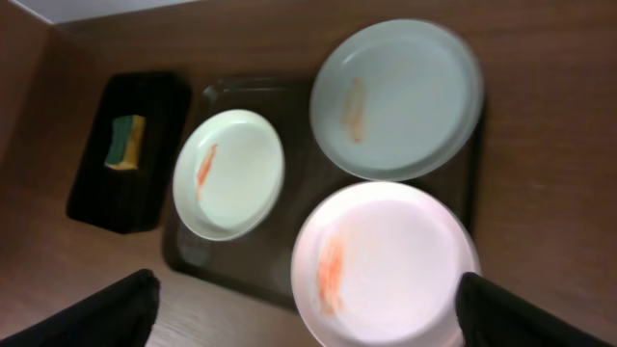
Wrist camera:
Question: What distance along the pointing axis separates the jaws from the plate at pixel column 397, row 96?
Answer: 30.0 cm

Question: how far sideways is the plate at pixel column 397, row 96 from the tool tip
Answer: right by 10.6 cm

